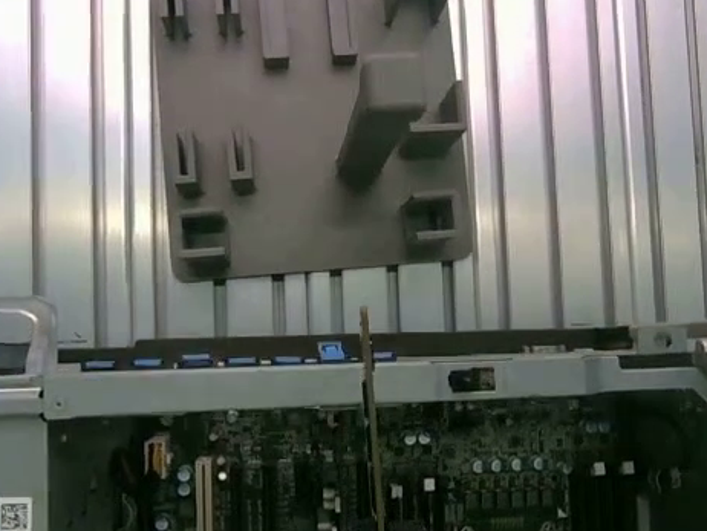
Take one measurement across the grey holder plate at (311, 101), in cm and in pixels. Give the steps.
True size ≈ 20.3 cm
Edges: (161, 125), (464, 99)
Size in the image = sqrt((464 - 161)^2 + (125 - 99)^2) = 304 px
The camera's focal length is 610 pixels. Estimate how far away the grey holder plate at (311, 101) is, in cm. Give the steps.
Depth = focal length * true size / size in the image = 610 * 20.3 / 304 = 40.7 cm
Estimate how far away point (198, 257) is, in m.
0.37
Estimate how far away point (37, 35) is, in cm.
41.1
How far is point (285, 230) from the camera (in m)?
0.41
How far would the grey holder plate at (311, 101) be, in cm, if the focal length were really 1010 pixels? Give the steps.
Depth = focal length * true size / size in the image = 1010 * 20.3 / 304 = 67.4 cm
